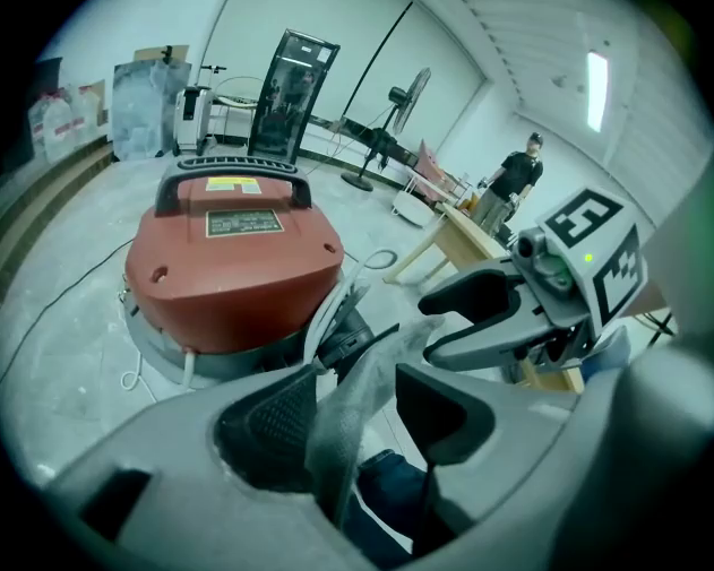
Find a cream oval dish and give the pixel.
can't see any cream oval dish
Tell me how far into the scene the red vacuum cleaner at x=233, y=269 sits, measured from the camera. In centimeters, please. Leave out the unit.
9.1
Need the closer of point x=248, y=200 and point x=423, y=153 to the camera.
point x=248, y=200
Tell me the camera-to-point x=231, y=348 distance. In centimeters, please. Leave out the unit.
10.6
